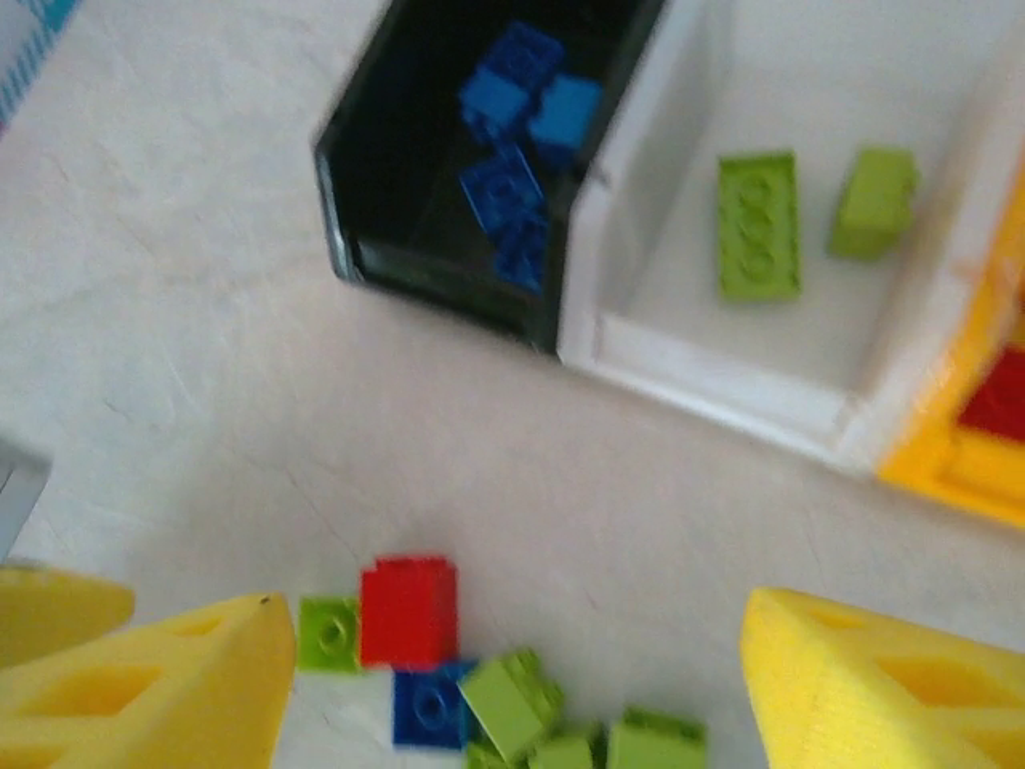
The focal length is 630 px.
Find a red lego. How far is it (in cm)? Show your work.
Location: (407, 593)
Endpoints: (409, 556), (409, 670)
Apparent size = 670 - 556 = 114 px
True size ≈ 4.4 cm
Distance = focal length · true size / apparent size = 630 · 4.4 / 114 = 24.3 cm
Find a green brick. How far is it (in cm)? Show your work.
Location: (759, 231)
Endpoints: (720, 227), (798, 226)
Apparent size = √((798 - 720)² + (227 - 226)²) = 78 px
True size ≈ 3.1 cm
Distance = focal length · true size / apparent size = 630 · 3.1 / 78 = 25.0 cm
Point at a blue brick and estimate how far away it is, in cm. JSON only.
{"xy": [433, 716], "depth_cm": 25.0}
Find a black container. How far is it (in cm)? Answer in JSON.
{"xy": [396, 144], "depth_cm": 29.8}
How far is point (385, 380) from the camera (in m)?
0.32
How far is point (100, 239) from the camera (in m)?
0.41
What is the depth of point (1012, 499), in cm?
19.6
